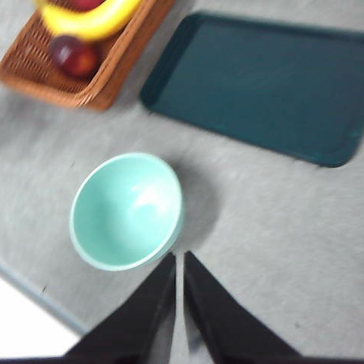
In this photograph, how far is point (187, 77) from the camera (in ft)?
1.431

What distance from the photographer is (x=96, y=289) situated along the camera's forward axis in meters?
0.372

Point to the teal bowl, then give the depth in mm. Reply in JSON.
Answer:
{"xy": [127, 209], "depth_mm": 386}

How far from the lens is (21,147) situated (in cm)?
49.2

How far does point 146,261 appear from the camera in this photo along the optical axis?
0.987 feet

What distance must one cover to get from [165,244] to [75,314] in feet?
0.480

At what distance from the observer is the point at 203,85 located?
16.66 inches

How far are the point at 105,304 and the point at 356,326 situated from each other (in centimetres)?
23.8

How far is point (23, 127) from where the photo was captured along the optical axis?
0.505 meters

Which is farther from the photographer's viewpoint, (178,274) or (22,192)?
(22,192)

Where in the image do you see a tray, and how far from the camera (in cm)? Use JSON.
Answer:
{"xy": [270, 83], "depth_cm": 39.2}

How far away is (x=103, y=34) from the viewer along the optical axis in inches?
18.62

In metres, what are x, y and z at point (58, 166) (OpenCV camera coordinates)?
(-0.164, -0.020, 0.454)

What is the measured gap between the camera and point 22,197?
45.5 cm

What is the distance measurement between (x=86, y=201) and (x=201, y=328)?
0.941 feet

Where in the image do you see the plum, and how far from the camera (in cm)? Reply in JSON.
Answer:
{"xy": [73, 54], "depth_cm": 43.8}

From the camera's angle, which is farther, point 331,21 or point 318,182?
point 331,21

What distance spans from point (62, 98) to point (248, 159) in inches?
9.10

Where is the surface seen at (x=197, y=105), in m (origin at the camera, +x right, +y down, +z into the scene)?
(0.019, -0.094, 0.414)

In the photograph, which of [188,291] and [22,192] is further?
[22,192]
